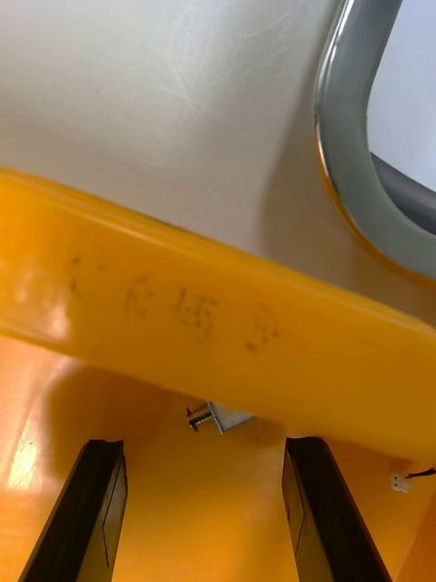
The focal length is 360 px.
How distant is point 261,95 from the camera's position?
0.103 meters

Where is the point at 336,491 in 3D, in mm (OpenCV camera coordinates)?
(28, 47, 79)

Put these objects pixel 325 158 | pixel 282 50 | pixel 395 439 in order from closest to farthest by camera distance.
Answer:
1. pixel 395 439
2. pixel 325 158
3. pixel 282 50

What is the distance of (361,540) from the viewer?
67 mm

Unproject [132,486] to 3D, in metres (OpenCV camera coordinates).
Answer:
(-0.024, 0.063, 0.109)

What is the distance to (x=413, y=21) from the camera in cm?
10.4

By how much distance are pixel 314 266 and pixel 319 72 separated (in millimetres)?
54

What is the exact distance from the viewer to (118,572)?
11.1 centimetres

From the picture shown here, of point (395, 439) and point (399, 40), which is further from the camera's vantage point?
point (399, 40)

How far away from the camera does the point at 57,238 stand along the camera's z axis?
3.6 cm

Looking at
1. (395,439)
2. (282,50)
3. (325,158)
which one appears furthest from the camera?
(282,50)

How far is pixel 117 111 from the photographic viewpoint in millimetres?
100

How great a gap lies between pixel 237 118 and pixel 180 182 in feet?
0.081

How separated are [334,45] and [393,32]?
0.154ft

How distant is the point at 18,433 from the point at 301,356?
9.8 cm

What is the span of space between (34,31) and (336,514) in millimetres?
139

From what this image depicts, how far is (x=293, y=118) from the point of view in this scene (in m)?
0.105

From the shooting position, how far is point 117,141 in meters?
0.100

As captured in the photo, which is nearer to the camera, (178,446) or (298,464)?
(298,464)

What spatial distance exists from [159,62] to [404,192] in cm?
7.9

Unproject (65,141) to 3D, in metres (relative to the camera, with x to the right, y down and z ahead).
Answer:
(-0.040, -0.039, 0.099)

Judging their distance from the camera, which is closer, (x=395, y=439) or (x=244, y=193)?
(x=395, y=439)

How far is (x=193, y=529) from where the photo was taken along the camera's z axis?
0.113 meters
